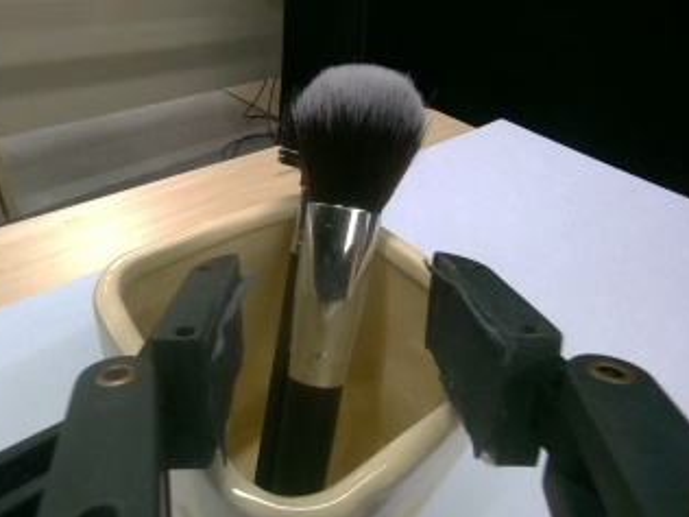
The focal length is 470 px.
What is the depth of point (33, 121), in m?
1.244
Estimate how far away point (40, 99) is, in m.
1.223
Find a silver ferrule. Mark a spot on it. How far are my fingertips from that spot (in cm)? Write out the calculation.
Where the fingertips would meet: pixel (330, 293), depth ≈ 11.4 cm
Silver ferrule: pixel (339, 227), depth ≈ 11.9 cm
Ahead = object depth − fingertip depth = 11.9 − 11.4 = 0.5 cm
Right of the fingertips ≈ 0.3 cm
Down from the fingertips ≈ -1.6 cm
Total distance = √(ahead² + right² + down²) = √(0.5² + 0.3² + (-1.6)²) = 1.7 cm
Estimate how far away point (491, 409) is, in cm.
7.1
